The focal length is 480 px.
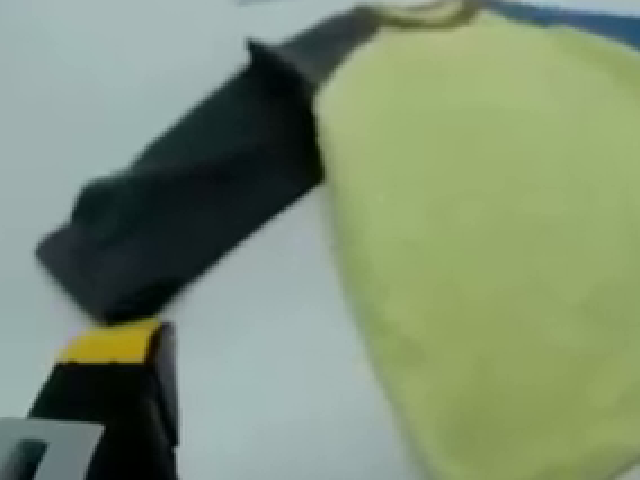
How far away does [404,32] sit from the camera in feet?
1.301

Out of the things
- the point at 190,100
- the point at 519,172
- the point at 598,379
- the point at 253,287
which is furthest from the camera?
the point at 190,100

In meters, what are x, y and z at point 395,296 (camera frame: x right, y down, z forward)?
(0.036, 0.028, 0.236)

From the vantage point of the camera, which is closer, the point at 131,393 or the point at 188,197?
the point at 131,393

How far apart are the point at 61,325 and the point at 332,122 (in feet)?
0.707

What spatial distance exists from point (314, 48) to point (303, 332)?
0.833 feet

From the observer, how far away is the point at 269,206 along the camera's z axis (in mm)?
281

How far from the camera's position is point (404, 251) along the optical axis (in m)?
0.252

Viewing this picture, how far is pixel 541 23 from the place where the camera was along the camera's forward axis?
15.79 inches

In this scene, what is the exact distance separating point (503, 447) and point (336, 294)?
109 mm

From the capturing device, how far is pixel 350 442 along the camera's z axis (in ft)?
0.635

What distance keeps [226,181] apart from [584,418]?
0.233m

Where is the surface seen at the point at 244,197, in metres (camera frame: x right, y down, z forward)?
(-0.045, -0.024, 0.284)

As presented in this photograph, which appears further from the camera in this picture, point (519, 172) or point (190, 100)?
point (190, 100)

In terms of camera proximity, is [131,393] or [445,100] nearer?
[131,393]

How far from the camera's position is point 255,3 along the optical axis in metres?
0.467

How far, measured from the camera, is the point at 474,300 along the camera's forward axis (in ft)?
0.749

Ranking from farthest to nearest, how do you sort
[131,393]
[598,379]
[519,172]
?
[519,172] → [598,379] → [131,393]

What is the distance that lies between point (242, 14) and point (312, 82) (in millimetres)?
173

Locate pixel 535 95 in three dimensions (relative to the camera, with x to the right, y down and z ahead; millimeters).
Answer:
(164, -109, 328)

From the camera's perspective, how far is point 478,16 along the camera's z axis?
413mm

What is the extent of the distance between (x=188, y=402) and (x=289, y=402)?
4.8 cm

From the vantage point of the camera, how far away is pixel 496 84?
0.339 meters
